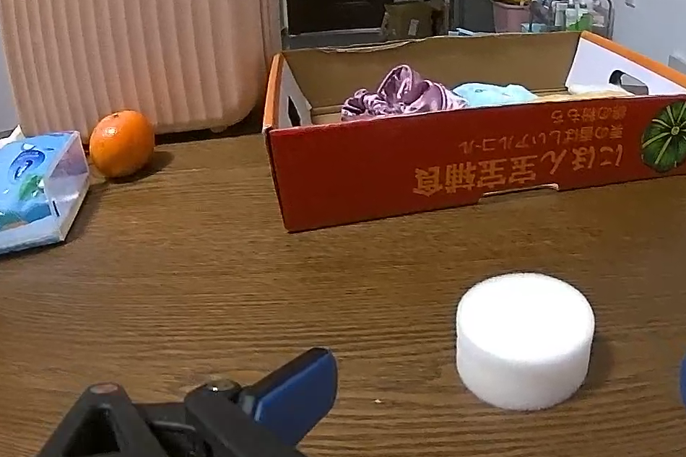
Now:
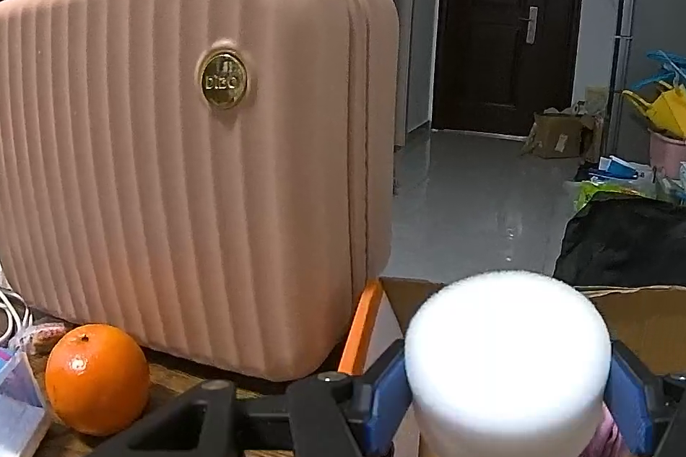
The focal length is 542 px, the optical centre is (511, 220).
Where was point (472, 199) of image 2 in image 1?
hidden
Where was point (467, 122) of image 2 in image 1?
[322, 23]
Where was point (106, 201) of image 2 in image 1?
[118, 42]
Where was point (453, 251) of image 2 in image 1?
hidden
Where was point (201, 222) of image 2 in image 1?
[183, 35]
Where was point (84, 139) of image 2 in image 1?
[103, 9]
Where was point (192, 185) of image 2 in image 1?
[178, 15]
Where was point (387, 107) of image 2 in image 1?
out of view
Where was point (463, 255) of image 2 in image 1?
hidden
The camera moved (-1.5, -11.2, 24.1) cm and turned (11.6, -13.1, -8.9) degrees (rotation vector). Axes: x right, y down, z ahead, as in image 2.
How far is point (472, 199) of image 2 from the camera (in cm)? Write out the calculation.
In image 1: hidden, so can't triangulate
Depth ≈ 304.8 cm
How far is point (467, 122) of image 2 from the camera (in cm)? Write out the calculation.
In image 1: (322, 23)
Lens distortion: too large to triangulate
Depth ≈ 461.9 cm
